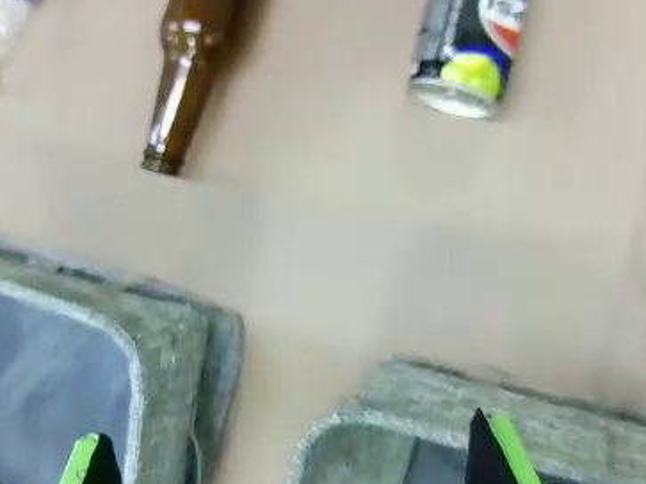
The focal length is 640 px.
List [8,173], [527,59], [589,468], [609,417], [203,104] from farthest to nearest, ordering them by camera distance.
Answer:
1. [8,173]
2. [203,104]
3. [527,59]
4. [609,417]
5. [589,468]

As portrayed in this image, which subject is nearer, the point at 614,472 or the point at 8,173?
the point at 614,472

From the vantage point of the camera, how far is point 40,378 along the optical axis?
42.5 cm

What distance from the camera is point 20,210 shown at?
45.7 cm

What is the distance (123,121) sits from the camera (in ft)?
1.422

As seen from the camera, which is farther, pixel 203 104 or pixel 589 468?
pixel 203 104

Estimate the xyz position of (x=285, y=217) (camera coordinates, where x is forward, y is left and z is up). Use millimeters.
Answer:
(392, 22, 15)

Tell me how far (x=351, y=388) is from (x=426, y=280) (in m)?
0.076

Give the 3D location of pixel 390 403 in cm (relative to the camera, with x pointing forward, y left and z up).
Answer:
(27.6, -3.0, -7.0)

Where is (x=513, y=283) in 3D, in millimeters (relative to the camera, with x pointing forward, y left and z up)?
(350, -106, -22)

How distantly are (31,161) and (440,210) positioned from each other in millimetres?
305

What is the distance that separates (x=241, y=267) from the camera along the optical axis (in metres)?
0.398

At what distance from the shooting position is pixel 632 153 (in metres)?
0.335

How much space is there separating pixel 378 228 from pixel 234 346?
11.2cm

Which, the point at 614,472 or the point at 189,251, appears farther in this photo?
the point at 189,251

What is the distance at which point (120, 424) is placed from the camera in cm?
40.4

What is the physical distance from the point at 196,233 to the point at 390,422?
0.677ft

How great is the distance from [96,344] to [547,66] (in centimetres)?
33.2

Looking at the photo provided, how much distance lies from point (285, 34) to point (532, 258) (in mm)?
205

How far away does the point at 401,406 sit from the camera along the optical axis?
0.269 m

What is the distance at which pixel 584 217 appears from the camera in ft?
1.118

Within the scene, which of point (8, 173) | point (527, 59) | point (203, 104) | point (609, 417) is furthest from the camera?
point (8, 173)

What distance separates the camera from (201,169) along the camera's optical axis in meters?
0.412
